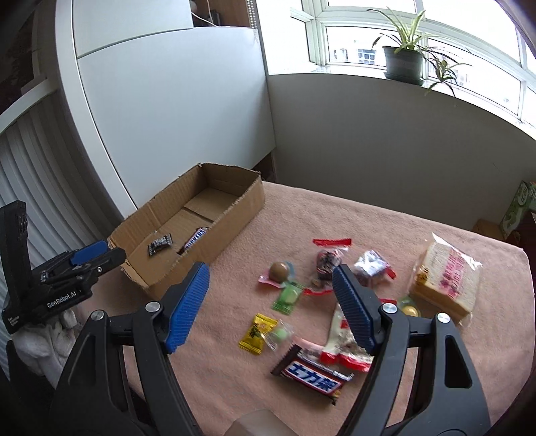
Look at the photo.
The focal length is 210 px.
If someone viewed this photo upside down, would the brown ball snack near column 280, row 271 look higher than the yellow ball snack near column 252, row 342 to them?
no
Pulling a blind down over this picture from the top, which disappears first: the brown ball snack near column 280, row 271 or the yellow ball snack near column 252, row 342?
the brown ball snack
